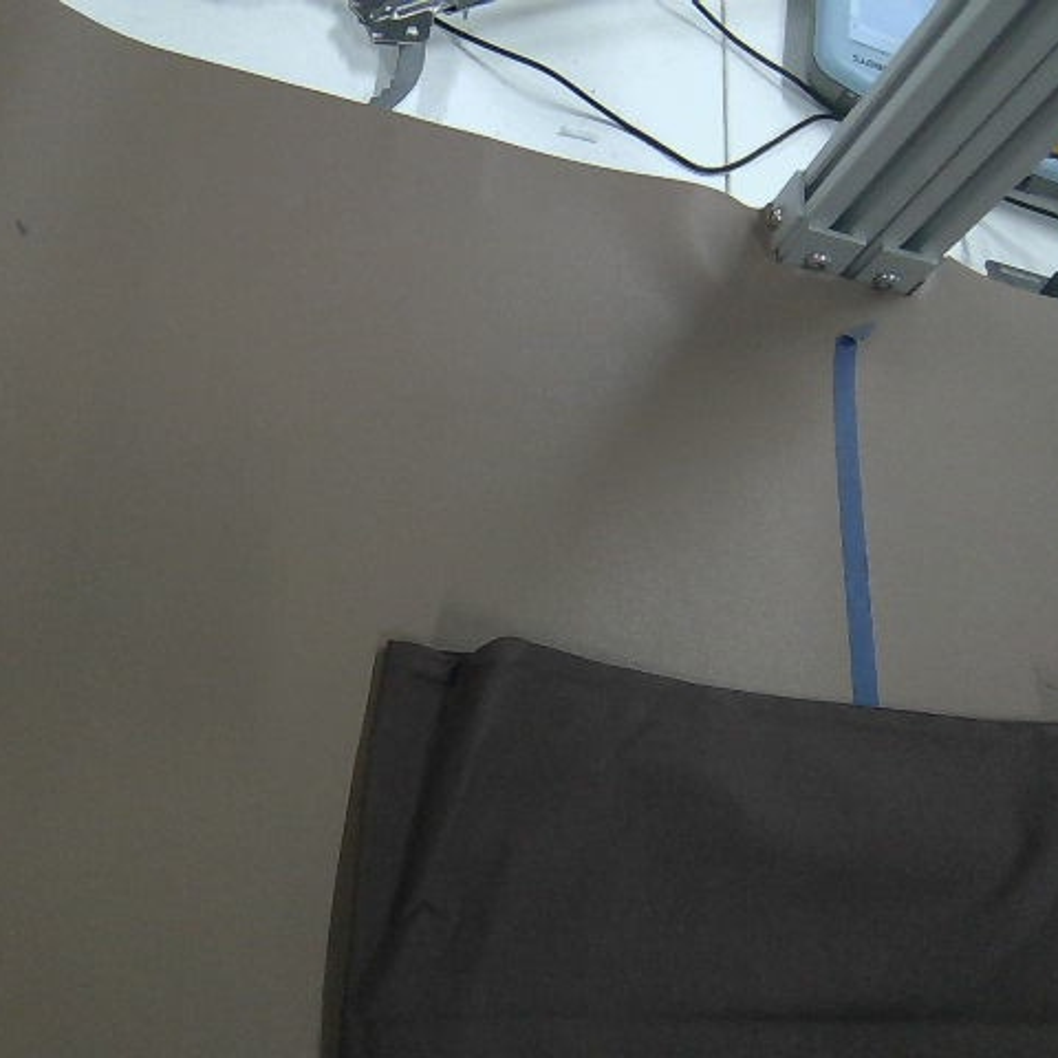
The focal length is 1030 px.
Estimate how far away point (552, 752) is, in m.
0.324
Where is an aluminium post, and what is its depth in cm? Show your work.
Position in the image: (942, 133)
Edge pixels: (888, 70), (1008, 191)
Size in pixels = √((1008 − 888)² + (191 − 70)²) = 170 px
True size ≈ 6.6 cm
Distance = focal length × true size / size in pixels = 1030 × 6.6 / 170 = 40.0 cm
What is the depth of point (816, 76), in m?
0.646
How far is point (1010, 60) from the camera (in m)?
0.337
